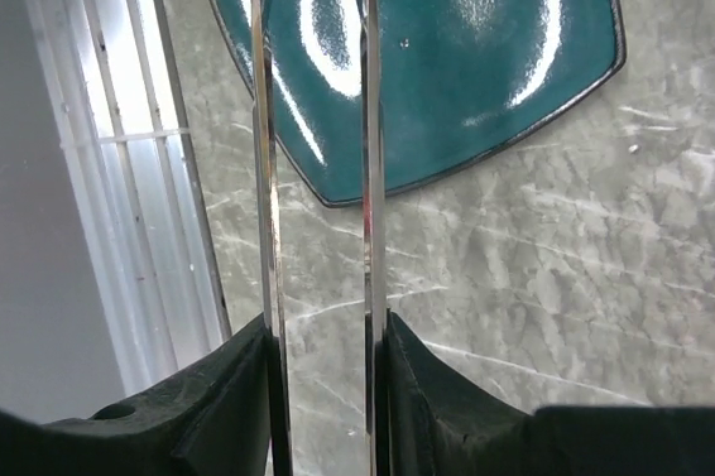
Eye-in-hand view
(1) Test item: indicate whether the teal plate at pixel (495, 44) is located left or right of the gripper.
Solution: right
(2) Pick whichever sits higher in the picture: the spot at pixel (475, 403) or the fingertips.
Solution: the fingertips
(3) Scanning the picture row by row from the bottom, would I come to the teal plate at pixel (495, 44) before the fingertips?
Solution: no
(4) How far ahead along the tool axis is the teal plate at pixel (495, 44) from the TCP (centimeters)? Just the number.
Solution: 16.5
